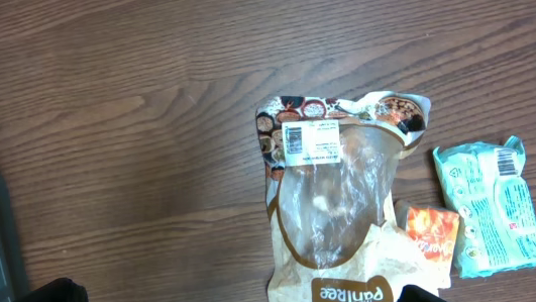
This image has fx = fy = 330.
A hand reaching in from which edge of the photo is more likely to knock the orange packet at (430, 223), right or left?
Answer:
Right.
Scrolling through this picture from its lower end, which of the teal packet at (479, 167) or the orange packet at (430, 223) do you come across first?
Answer:
The orange packet.
